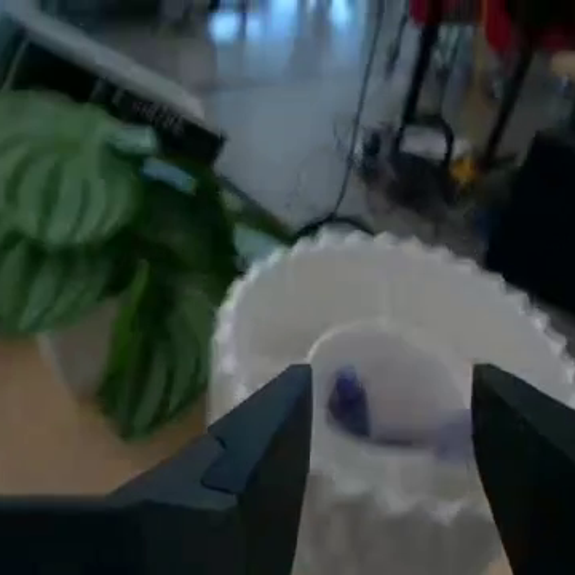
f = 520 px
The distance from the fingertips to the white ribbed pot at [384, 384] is 61 mm.
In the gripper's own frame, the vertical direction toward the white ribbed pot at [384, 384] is down.
